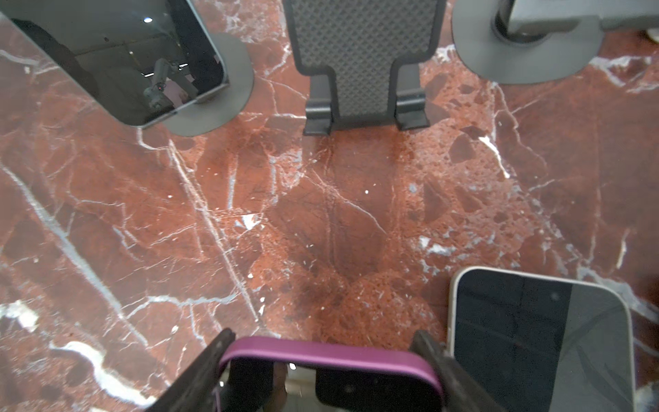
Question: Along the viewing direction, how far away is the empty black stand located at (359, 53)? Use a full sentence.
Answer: In camera coordinates, the empty black stand located at (359, 53) has a depth of 112 millimetres.

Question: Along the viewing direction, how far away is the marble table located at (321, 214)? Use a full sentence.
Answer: In camera coordinates, the marble table located at (321, 214) has a depth of 146 millimetres.

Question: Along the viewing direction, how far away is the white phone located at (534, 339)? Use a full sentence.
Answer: In camera coordinates, the white phone located at (534, 339) has a depth of 109 millimetres.

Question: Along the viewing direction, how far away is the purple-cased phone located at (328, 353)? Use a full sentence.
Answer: In camera coordinates, the purple-cased phone located at (328, 353) has a depth of 67 millimetres.

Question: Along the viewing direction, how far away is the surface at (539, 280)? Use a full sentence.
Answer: In camera coordinates, the surface at (539, 280) has a depth of 112 millimetres.

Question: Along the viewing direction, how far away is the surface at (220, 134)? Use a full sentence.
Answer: In camera coordinates, the surface at (220, 134) has a depth of 172 millimetres.

